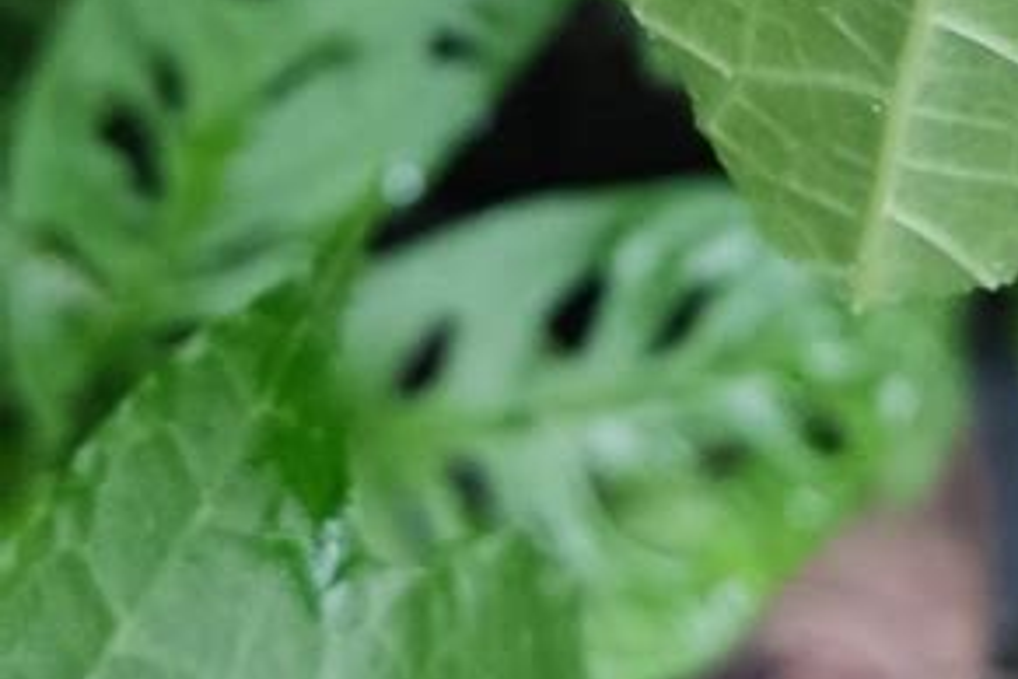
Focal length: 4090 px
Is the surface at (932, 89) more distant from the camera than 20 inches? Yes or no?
no
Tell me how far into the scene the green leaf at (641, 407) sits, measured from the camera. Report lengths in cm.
61.3 centimetres
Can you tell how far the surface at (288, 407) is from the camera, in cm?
42.7 centimetres
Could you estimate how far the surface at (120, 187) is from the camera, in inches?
22.6 inches
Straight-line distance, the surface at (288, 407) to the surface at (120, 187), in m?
0.153 metres
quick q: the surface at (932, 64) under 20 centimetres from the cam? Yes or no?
no
